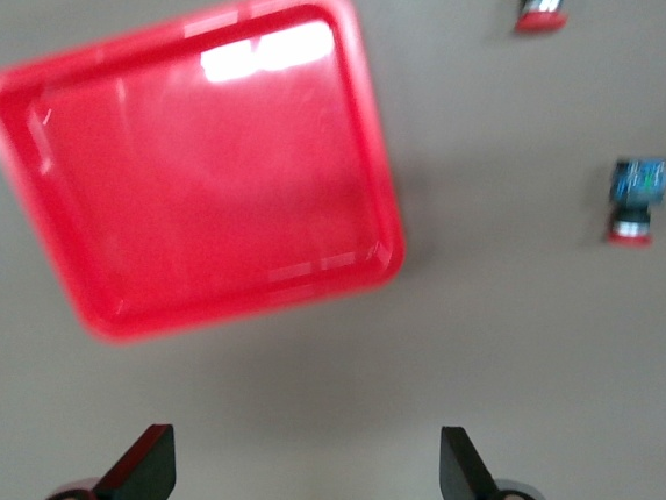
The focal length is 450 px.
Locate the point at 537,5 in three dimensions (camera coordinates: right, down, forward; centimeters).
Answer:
(16.5, -19.7, 36.6)

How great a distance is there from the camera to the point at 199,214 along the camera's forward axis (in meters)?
0.44

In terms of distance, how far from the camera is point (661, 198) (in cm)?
40.5

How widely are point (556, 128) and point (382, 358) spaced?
0.941 feet

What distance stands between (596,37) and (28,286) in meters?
0.60

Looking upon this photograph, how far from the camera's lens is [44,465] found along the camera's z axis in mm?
553

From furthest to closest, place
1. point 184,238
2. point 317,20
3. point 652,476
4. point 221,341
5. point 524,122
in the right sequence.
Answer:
point 652,476 > point 221,341 > point 184,238 > point 524,122 > point 317,20

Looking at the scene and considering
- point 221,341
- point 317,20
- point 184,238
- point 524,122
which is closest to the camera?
point 317,20

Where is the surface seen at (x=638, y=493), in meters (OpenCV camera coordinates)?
(0.384, 0.306, 0.547)

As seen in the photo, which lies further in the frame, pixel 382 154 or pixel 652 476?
pixel 652 476

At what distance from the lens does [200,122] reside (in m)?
0.41

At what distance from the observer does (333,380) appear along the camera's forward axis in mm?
504

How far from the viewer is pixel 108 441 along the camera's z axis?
539 millimetres

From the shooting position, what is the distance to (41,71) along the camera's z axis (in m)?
0.38

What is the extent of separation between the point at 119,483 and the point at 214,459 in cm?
48.4

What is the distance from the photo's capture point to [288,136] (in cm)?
41.8

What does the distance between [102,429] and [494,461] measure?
475mm

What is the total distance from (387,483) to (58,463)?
41.1 centimetres

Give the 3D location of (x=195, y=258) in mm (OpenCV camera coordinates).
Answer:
(-139, 9, 458)

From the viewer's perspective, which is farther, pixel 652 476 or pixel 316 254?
pixel 652 476

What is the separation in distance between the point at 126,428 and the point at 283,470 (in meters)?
0.20

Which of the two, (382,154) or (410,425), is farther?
(410,425)

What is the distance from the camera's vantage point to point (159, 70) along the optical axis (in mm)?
402
